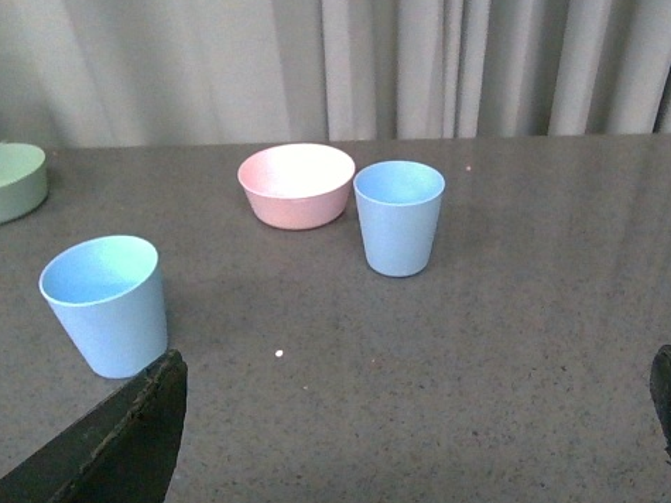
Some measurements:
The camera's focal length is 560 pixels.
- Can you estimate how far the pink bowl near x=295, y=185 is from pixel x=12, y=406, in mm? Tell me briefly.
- roughly 347 mm
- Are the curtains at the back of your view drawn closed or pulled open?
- The curtains are drawn closed, hanging across the back of the view.
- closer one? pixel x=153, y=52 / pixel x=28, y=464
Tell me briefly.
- Pixel x=28, y=464, by the look of it.
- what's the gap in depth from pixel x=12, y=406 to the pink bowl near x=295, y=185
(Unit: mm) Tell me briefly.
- The pink bowl near x=295, y=185 sits 238 mm further back.
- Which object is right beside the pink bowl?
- A light blue cup
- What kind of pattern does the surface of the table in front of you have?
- The dark tabletop is finely speckled, with a few pale specks.
